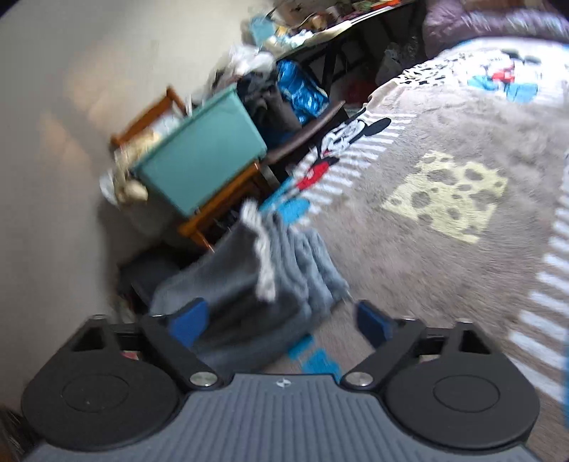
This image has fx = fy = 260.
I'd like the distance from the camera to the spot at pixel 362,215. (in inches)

13.7 inches.

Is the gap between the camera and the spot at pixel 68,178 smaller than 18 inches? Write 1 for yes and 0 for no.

0

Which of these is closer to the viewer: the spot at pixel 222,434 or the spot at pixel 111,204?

The spot at pixel 222,434.

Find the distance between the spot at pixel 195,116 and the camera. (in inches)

30.0 inches.

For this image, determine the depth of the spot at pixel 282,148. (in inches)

35.8 inches.

